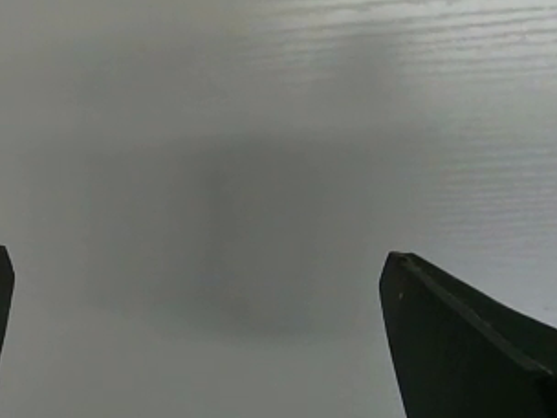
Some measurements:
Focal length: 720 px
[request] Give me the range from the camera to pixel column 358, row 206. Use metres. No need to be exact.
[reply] I'd estimate 0.31 m.
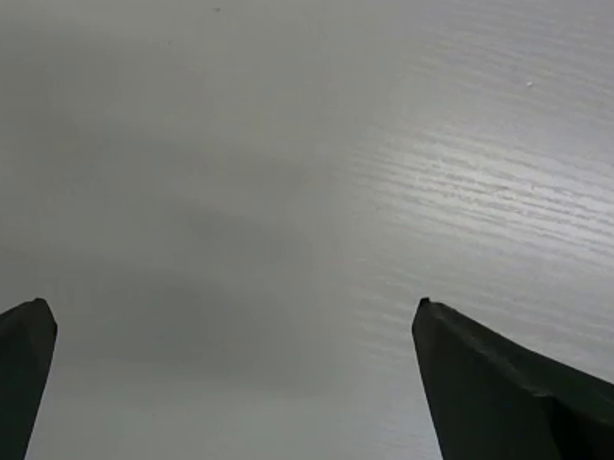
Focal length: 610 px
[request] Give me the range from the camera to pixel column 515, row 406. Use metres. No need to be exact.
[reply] I'd estimate 0.10 m.
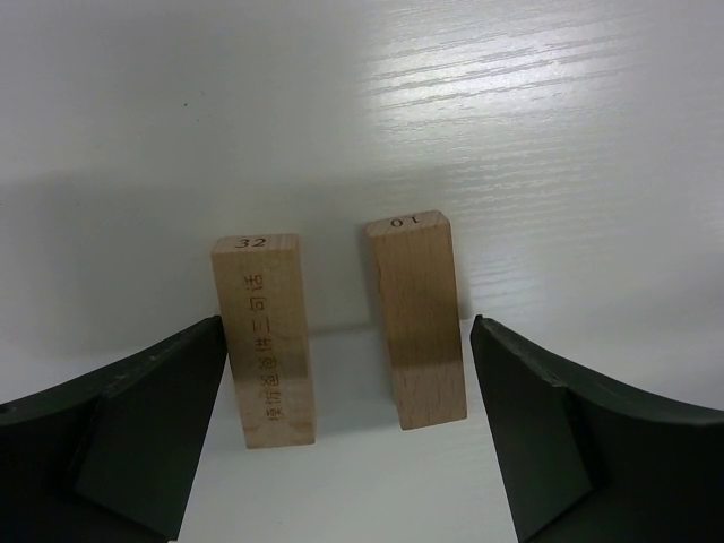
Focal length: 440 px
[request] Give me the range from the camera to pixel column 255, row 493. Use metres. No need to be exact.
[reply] I'd estimate 0.18 m.
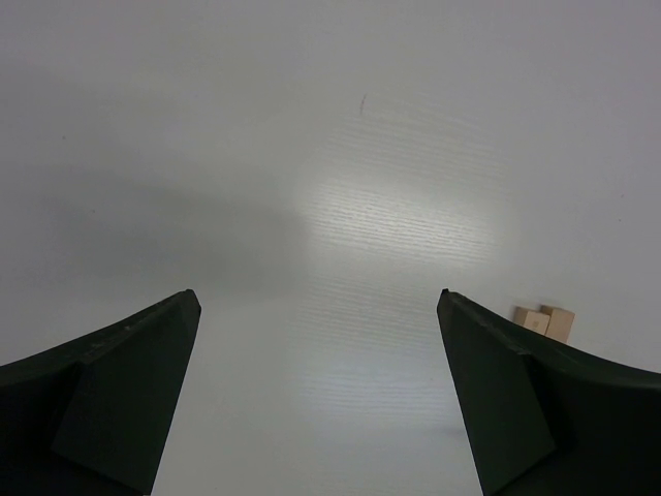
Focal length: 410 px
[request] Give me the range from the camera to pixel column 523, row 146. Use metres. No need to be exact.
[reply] I'd estimate 0.34 m.
